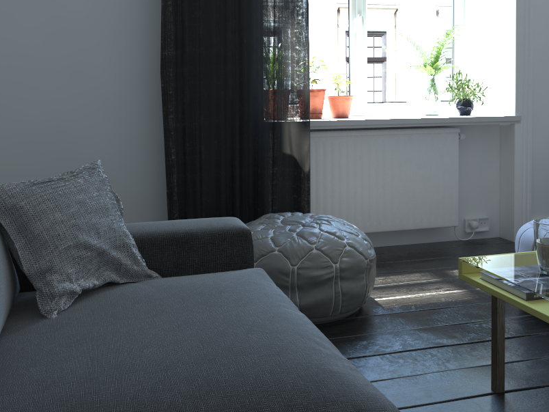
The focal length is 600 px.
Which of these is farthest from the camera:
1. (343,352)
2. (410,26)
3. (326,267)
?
(410,26)

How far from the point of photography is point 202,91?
2957 millimetres

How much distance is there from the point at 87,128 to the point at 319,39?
5.25 feet

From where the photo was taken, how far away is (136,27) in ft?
9.71

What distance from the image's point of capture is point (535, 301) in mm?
1682

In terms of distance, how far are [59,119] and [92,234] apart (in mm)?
1510

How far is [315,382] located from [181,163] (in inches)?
78.8

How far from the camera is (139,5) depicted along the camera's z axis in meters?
2.95

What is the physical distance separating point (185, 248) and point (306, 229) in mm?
715

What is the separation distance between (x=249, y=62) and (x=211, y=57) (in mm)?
207

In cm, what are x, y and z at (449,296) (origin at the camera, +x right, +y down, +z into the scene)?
(78, 40, 282)

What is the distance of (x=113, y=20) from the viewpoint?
2.92 metres

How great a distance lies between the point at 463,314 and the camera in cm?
260

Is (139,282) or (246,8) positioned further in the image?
(246,8)

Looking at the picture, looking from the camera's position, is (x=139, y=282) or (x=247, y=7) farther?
(x=247, y=7)

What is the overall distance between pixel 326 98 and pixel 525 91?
1.20 meters

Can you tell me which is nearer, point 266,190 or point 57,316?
point 57,316

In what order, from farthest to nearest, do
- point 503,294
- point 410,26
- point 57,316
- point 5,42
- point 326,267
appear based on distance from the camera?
point 410,26 → point 5,42 → point 326,267 → point 503,294 → point 57,316

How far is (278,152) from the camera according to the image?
3171 millimetres

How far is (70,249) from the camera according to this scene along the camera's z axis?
1.58 meters

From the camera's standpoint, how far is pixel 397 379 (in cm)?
203

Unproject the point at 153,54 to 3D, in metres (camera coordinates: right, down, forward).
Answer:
(-0.62, -0.78, 3.01)

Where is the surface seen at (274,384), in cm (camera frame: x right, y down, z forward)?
(0, 32, 115)
